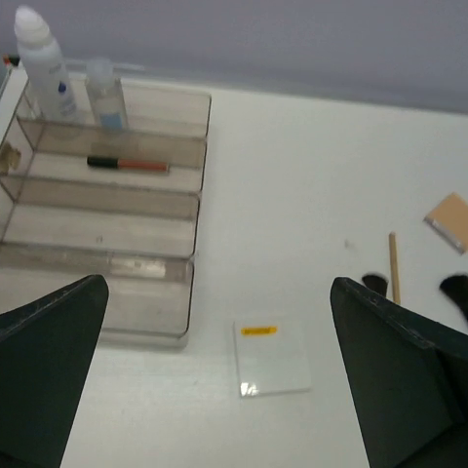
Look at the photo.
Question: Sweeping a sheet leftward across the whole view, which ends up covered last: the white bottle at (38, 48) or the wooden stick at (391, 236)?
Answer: the white bottle

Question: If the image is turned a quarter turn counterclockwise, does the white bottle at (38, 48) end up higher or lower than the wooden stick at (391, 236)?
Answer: lower

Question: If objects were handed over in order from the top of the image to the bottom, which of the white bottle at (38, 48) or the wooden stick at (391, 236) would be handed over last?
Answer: the wooden stick

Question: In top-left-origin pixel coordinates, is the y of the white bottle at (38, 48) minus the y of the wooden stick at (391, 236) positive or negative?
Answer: negative

